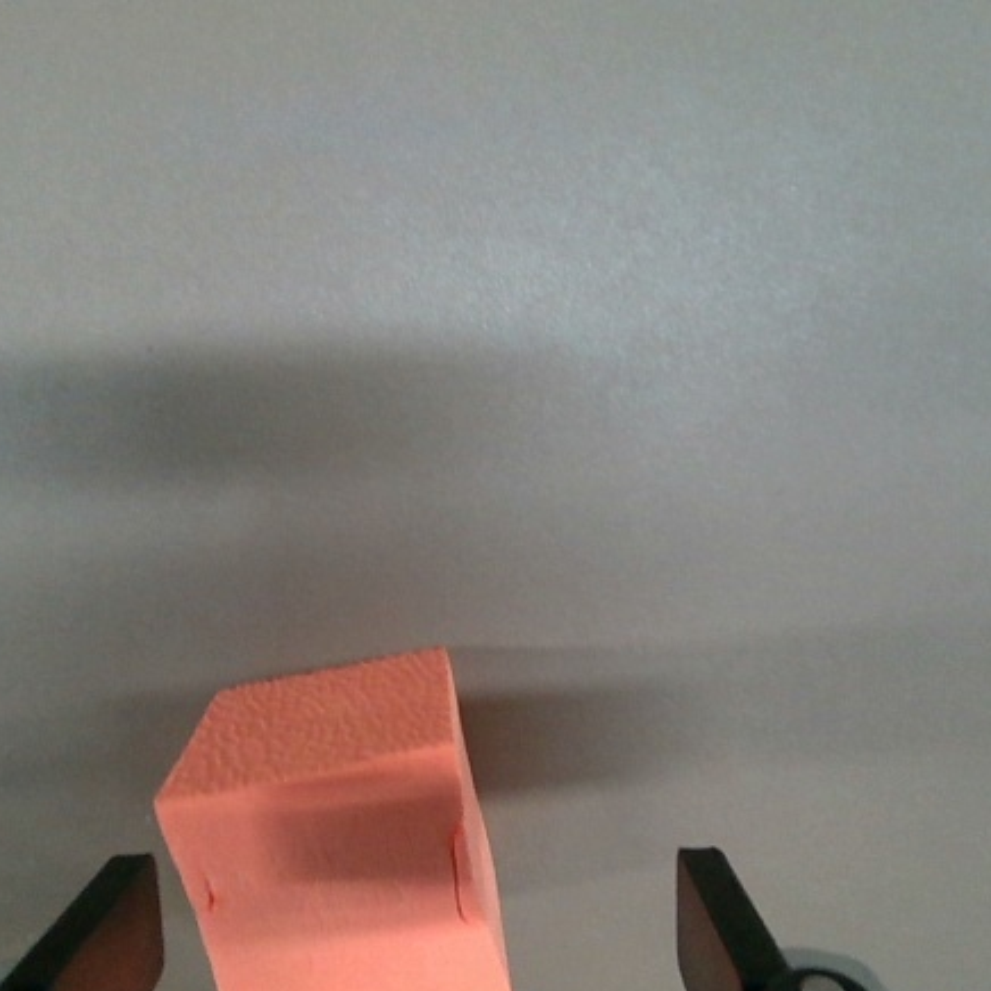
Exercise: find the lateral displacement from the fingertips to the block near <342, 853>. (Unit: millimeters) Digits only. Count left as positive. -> 16
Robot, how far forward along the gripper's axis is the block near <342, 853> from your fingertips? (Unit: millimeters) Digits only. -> 7
